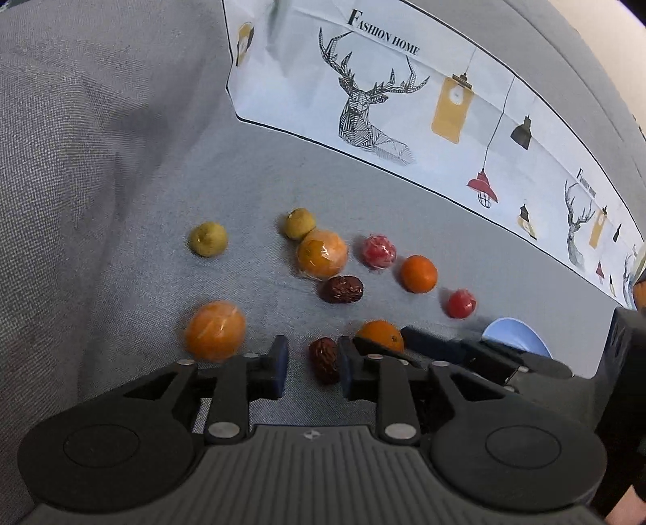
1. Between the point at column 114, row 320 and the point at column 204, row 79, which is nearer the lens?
The point at column 114, row 320
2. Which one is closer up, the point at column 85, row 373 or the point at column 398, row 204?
The point at column 85, row 373
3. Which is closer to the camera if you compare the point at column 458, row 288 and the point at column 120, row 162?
The point at column 120, row 162
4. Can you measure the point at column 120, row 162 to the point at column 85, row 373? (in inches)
5.1 inches
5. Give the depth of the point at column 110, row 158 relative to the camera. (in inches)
4.8 inches
